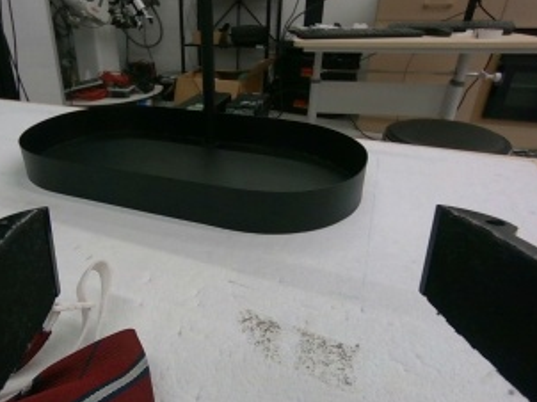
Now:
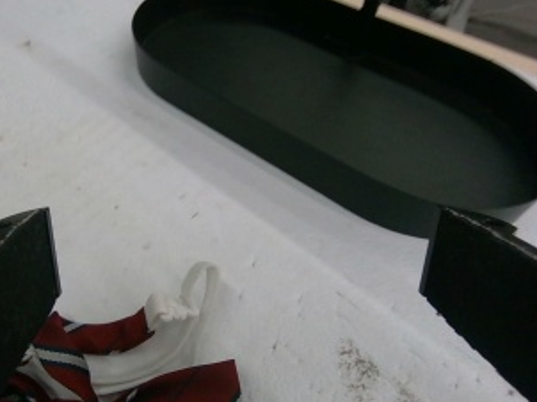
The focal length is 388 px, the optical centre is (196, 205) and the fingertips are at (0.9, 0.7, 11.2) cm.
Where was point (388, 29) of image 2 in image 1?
[229, 119]
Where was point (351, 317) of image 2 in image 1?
[245, 295]
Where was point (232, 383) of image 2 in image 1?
[134, 348]
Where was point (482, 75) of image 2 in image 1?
[301, 133]
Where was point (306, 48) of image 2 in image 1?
[173, 146]
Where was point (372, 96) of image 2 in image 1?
[233, 162]
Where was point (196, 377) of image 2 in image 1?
[97, 352]
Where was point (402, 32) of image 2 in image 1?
[239, 119]
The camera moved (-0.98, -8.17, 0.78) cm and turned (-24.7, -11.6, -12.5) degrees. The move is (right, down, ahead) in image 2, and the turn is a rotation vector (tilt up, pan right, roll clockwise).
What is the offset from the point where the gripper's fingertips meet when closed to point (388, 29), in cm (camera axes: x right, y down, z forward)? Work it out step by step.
In image 1: (229, 119)
Lens distortion: small
Corrected for the turn = (229, 119) rotated by (24.7, 11.6, 12.5) degrees = (374, -76)
Disparity in y = -76 - 29 = -105 px
Pixels from centre = -76 - 205 = -281 px
Depth = (focal length * move down - pixels from centre * move ahead) / disparity = (388 * (-8.17) - (-281) * 0.78) / (-105) = (-3169.96 - (-219.18)) / (-105) = -2950.78 / (-105) = 28.1 cm
Right of the camera ~ 14.0 cm
Down from the camera ~ -12.9 cm
From the fingertips = (right, down, depth) - fingertips = (14.0, -12.9, 28.1) - (0.9, 0.7, 11.2) = (13.1, -13.6, 16.9) cm
Between the fingers? no
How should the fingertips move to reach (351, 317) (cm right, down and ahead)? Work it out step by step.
In image 1: (245, 295)
Lens distortion: small
Corrected for the turn = (245, 295) rotated by (24.7, 11.6, 12.5) degrees = (325, 144)
Disparity in y = 144 - 317 = -173 px
Pixels from centre = 144 - 205 = -61 px
Depth = (focal length * move down - pixels from centre * move ahead) / disparity = (388 * (-8.17) - (-61) * 0.78) / (-173) = (-3169.96 - (-47.58)) / (-173) = -3122.38 / (-173) = 18.0 cm
Right of the camera = (x - centre x) * depth / focal length = (351 - 196) * 18.0 / 388 = 7.2 cm
Down from the camera = (y - centre y) * depth / focal length = (317 - 205) * 18.0 / 388 = 5.2 cm
From the fingertips = (right, down, depth) - fingertips = (7.2, 5.2, 18.0) - (0.9, 0.7, 11.2) = (6.3, 4.5, 6.8) cm
Between the fingers? no
